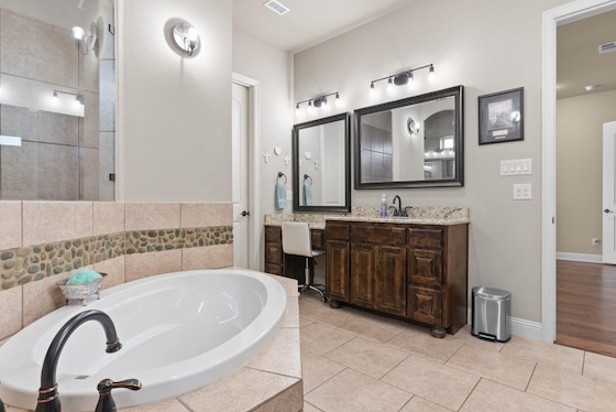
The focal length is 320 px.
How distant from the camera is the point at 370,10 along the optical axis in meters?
3.04

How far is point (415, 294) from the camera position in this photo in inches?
92.9

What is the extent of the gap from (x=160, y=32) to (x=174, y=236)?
118cm

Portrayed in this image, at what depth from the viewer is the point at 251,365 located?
0.82 m

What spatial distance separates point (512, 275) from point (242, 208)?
256cm

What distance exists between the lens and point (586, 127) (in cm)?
494

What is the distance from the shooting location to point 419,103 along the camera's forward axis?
2.86m

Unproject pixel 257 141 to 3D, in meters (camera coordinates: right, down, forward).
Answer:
(-0.55, -0.70, 3.50)

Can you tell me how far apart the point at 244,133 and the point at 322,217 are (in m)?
1.27

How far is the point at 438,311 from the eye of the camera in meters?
2.25

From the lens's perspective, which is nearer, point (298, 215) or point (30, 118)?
point (30, 118)

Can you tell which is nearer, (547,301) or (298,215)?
(547,301)

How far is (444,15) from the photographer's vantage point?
8.91 feet

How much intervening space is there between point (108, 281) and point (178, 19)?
5.08ft

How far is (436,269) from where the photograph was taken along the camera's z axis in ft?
7.41

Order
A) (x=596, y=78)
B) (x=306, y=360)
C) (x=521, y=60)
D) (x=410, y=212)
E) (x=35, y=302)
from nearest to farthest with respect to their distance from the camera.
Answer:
(x=35, y=302) → (x=306, y=360) → (x=521, y=60) → (x=410, y=212) → (x=596, y=78)

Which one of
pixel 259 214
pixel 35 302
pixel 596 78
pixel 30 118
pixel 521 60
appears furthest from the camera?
pixel 596 78

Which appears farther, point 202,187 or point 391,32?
point 391,32

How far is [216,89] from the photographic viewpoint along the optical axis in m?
2.12

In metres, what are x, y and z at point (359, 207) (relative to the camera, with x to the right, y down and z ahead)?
(0.53, 0.02, 3.27)

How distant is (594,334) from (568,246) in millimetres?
3607

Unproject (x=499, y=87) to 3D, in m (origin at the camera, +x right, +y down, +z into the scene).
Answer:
(1.45, -0.89, 2.42)

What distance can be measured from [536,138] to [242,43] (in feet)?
9.38
